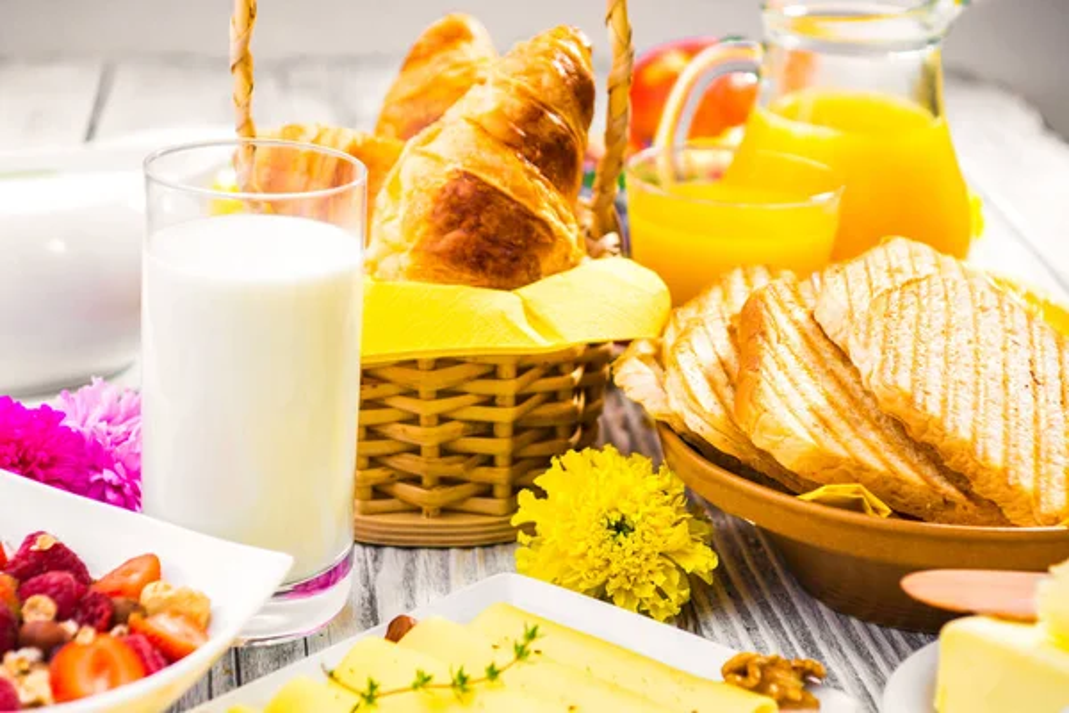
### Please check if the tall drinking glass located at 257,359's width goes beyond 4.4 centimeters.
Yes.

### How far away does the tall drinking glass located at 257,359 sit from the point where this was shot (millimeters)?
Approx. 692 millimeters.

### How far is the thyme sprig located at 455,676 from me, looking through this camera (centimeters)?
Approx. 64.1 centimeters.

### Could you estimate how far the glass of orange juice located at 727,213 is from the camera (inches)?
Approx. 33.7 inches.

